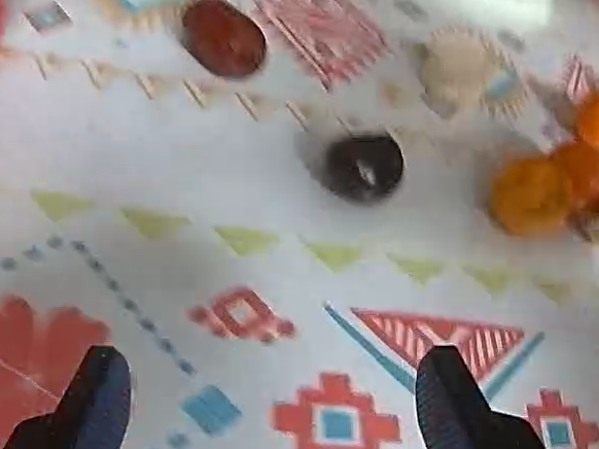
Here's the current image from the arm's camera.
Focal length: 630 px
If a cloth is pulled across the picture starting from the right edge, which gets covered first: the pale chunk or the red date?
the pale chunk
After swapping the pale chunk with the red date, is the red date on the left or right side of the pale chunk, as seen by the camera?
right
